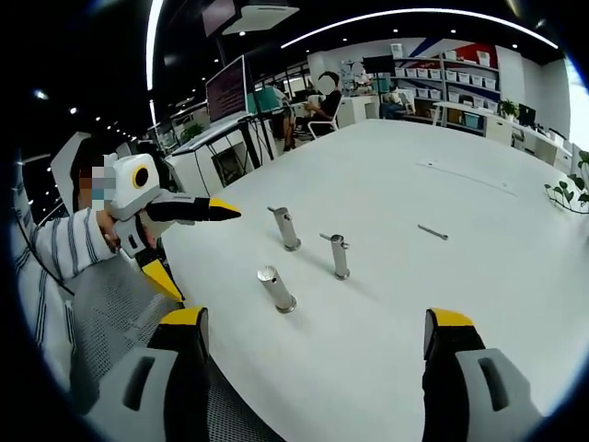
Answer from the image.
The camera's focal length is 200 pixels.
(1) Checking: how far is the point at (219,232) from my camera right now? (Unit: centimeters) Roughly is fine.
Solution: About 36 cm
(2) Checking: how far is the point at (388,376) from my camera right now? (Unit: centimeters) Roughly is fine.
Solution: About 12 cm
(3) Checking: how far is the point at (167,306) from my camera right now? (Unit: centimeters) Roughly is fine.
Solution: About 23 cm
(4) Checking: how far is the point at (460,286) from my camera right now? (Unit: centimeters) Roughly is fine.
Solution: About 17 cm
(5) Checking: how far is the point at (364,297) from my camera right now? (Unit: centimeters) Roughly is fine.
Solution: About 20 cm
